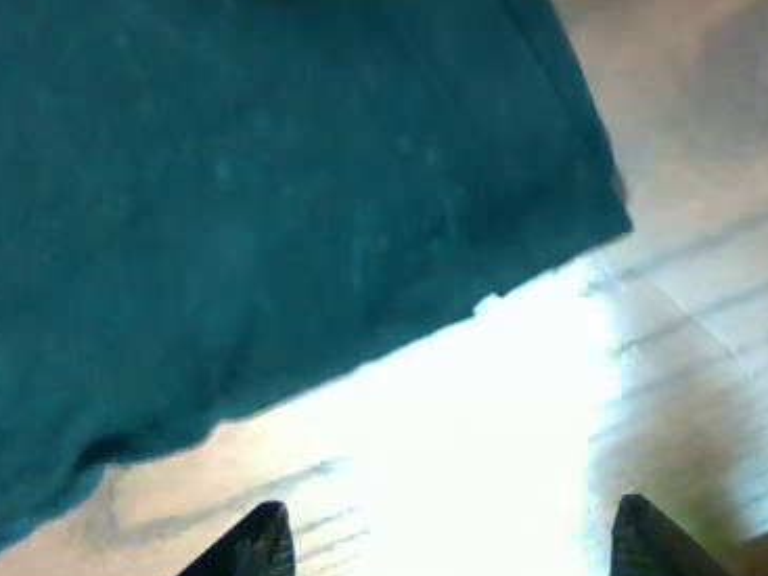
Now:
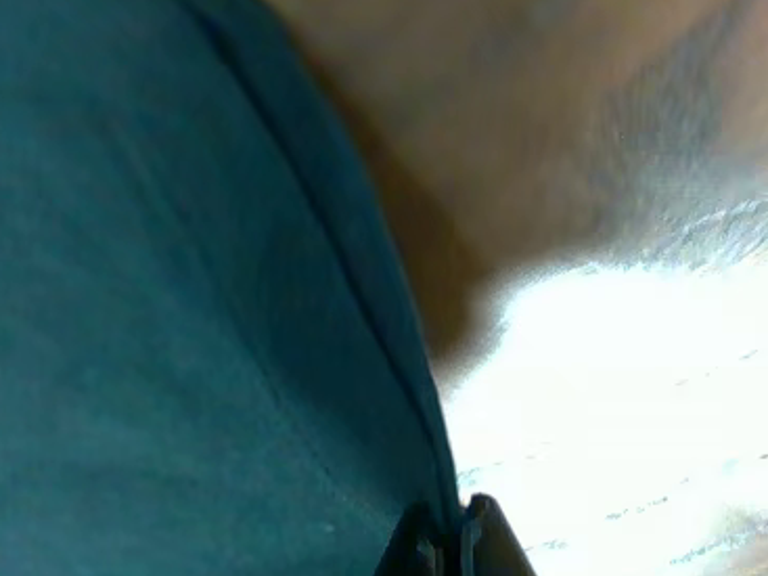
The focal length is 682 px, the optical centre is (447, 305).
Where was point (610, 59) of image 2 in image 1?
[716, 10]
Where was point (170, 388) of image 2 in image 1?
[316, 221]
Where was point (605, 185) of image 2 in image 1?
[693, 97]
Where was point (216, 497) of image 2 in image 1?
[330, 320]
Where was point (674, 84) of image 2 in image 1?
[752, 34]
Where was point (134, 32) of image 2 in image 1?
out of view
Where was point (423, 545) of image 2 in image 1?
on the gripper
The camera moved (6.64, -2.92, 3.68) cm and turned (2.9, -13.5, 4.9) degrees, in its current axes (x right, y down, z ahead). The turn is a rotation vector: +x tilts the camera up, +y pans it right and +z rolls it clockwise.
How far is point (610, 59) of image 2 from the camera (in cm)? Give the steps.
Match in image 1: (716, 10)
Lens distortion: small
With the camera's turn undone = (716, 10) rotated by (-2.9, 13.5, -4.9) degrees = (886, -16)
Disparity in x = 886 - 610 = 276 px
Pixels from centre = 886 - 447 = 439 px
Depth = (focal length * move right - pixels from centre * move ahead) / disparity = (682 * 6.64 - 439 * 3.68) / 276 = (4528.48 - 1615.52) / 276 = 2912.96 / 276 = 10.6 cm
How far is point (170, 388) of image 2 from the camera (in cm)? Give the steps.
Match in image 1: (316, 221)
Lens distortion: small
With the camera's turn undone = (316, 221) rotated by (-2.9, 13.5, -4.9) degrees = (473, 262)
Disparity in x = 473 - 170 = 303 px
Pixels from centre = 473 - 447 = 26 px
Depth = (focal length * move right - pixels from centre * move ahead) / disparity = (682 * 6.64 - 26 * 3.68) / 303 = (4528.48 - 95.68) / 303 = 4432.8 / 303 = 14.6 cm
